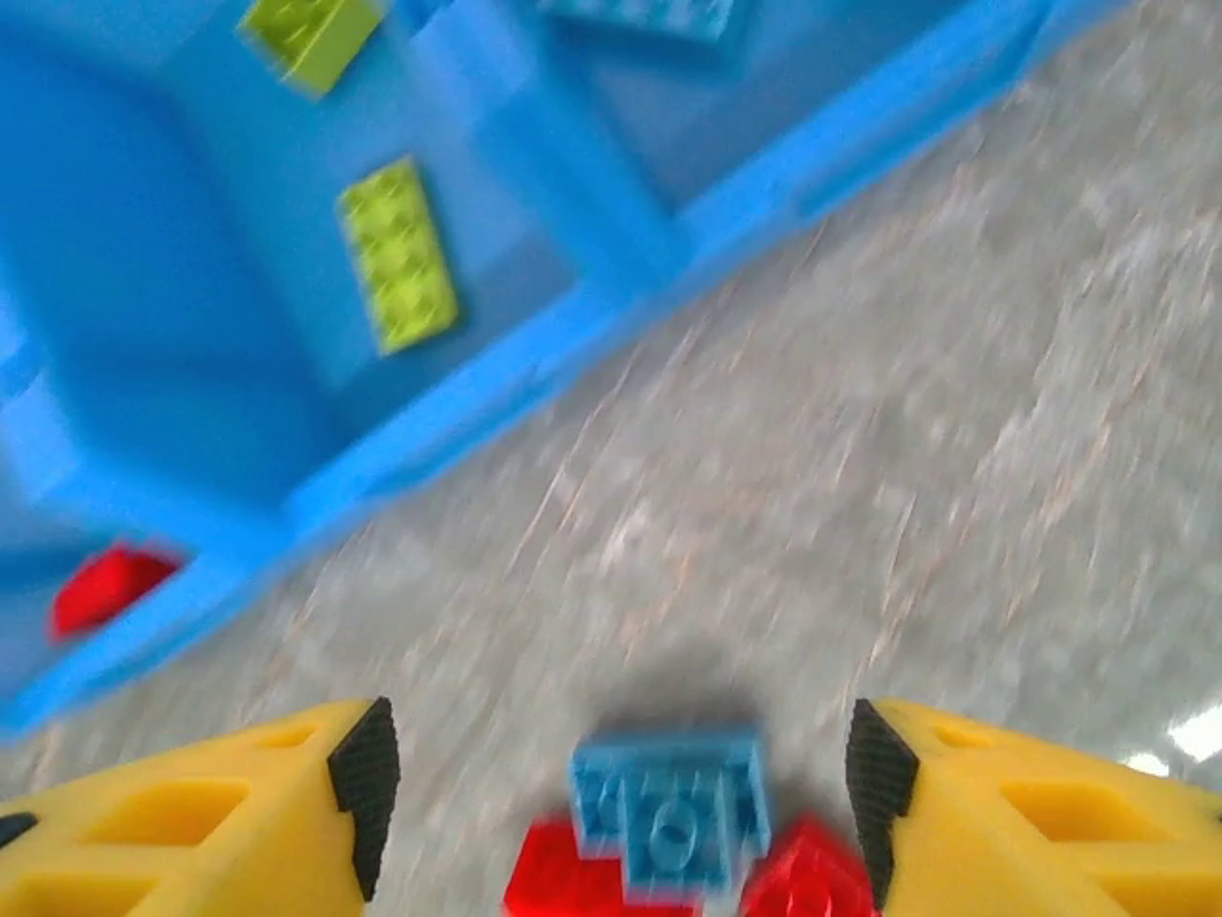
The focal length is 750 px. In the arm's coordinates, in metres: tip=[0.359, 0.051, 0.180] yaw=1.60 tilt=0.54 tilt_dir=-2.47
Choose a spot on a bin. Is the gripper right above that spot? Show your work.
Bin: pixel (881, 123)
Spot straight below the gripper: (787, 543)
Offset right in the image ≈ 0.029 m
Offset up in the image ≈ 0.115 m
Image right, in the arm's axes = (cos(yaw), sin(yaw)) = (cos(1.60), sin(1.60)) = (-0.029, 1.000)
Image up, in the arm's axes = (-sin(yaw), cos(yaw)) = (-1.000, -0.029)
Move = offset right × image right + offset up × image up = 0.029 × (-0.029, 1.000) + 0.115 × (-1.000, -0.029) = (-0.116, 0.026) m
Target = tip + move = (0.359, 0.051) + (-0.116, 0.026) = (0.243, 0.077) m
Distance to move = √((-0.116)² + 0.026²) = 0.119 m
Lined up (within 0.02 m)? 0.119 ≥ 0.02, so no
